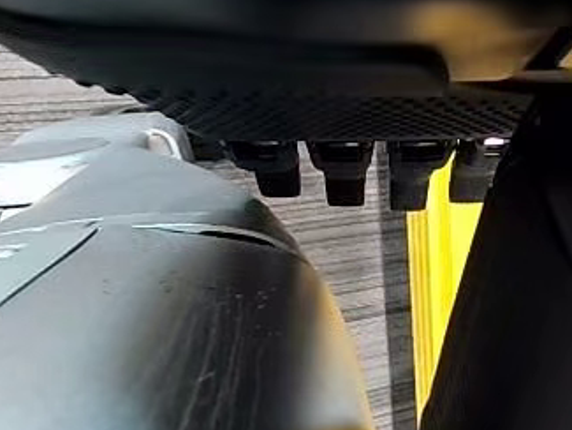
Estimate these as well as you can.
Please tell me the depth of pixel x=129, y=73 as seen from the camera. Answer in inches. -> 2.6 inches
Estimate depth: pixel x=433, y=425. Answer in inches. -> 2.6 inches
In this picture, how far from the camera is pixel x=340, y=342, in inches? -> 3.1 inches
What depth does the camera see pixel x=282, y=129 at, in inches? -> 2.9 inches
what depth is pixel x=500, y=303 at
Answer in inches. -> 2.0 inches
Tell me if pixel x=32, y=87 is nearer to the camera than 33 inches. Write 1 for yes and 0 for no. -> 1
the depth at pixel x=108, y=346, in inches? -> 2.4 inches
